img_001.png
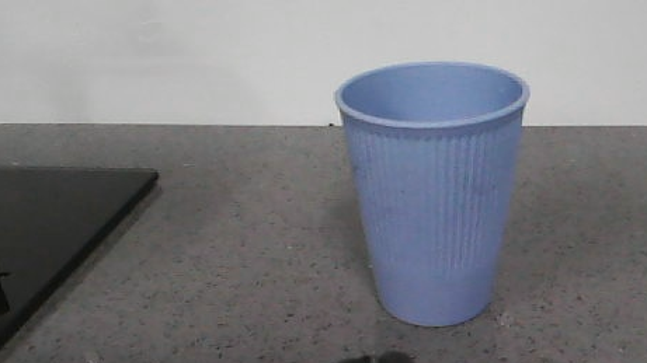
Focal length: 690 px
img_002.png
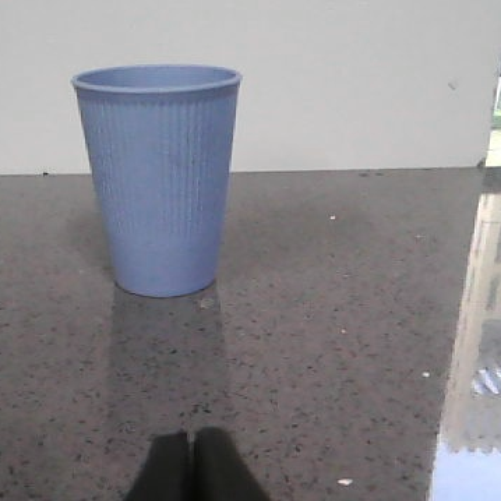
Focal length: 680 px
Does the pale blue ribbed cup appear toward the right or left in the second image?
Left
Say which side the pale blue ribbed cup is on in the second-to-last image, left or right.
Right
